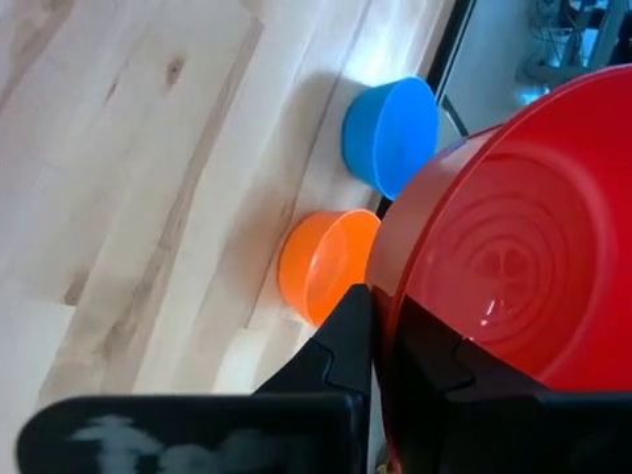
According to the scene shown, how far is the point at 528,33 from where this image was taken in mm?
3140

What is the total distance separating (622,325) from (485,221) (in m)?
0.060

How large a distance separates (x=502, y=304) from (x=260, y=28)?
268 millimetres

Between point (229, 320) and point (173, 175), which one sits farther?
point (229, 320)

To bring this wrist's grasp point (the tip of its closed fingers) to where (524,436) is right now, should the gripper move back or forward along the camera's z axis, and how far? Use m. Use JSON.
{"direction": "back", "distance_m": 0.067}

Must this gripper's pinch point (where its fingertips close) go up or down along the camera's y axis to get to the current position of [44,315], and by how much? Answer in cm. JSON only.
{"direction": "down", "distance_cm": 2.7}

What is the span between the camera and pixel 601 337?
0.134 m

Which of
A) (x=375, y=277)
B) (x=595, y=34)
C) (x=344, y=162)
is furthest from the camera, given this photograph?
(x=595, y=34)

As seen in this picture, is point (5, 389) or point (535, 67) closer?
point (5, 389)

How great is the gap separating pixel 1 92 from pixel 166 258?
0.131m

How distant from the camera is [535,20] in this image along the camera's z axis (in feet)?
10.396

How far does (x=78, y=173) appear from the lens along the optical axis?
0.247 meters

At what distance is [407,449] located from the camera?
81mm

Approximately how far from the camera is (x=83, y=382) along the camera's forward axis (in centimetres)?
27.9

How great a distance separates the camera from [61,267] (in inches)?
9.94

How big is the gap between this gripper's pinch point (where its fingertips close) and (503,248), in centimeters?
4.6

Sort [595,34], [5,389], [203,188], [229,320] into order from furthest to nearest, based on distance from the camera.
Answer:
[595,34], [229,320], [203,188], [5,389]

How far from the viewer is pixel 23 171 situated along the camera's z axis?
22.7 cm

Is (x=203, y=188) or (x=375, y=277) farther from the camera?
(x=203, y=188)

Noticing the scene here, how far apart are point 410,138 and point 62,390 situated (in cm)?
37.0

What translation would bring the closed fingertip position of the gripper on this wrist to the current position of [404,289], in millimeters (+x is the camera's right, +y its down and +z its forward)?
(0, -8, -24)

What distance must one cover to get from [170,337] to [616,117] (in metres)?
0.301

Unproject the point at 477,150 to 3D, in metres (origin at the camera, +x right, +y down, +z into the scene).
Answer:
(0.032, -0.017, 0.084)

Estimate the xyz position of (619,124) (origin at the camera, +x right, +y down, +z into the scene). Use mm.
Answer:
(80, -30, 107)

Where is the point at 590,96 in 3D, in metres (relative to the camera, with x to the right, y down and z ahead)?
(0.067, -0.034, 0.100)

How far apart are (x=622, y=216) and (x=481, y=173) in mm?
49

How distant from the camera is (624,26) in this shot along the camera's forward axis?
287.1cm
